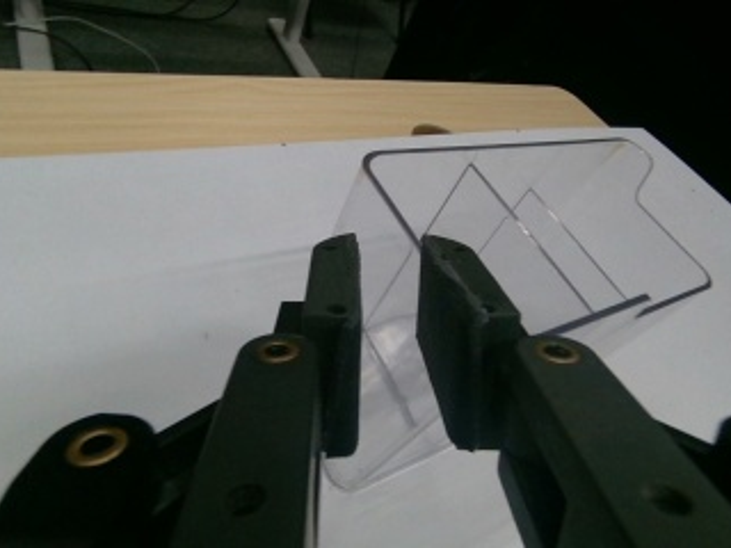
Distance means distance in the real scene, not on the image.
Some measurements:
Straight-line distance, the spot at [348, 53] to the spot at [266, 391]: 74.1 inches.
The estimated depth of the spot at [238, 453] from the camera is 2.2 inches.
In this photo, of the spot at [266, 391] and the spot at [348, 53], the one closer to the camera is the spot at [266, 391].
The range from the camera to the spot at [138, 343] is 7.1 inches.
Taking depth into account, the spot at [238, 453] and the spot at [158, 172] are 8.4 inches apart.
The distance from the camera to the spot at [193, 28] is 60.9 inches.
